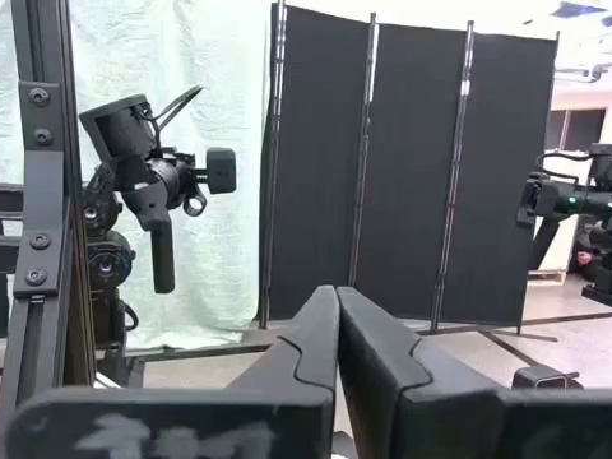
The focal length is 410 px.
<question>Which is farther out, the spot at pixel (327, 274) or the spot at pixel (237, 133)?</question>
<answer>the spot at pixel (327, 274)</answer>
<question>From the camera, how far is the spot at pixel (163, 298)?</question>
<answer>about 2.16 m</answer>
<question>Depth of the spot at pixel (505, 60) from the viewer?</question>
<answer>about 2.29 m</answer>
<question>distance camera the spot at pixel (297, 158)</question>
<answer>about 2.29 m</answer>
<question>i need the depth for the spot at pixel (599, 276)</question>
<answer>about 0.80 m</answer>
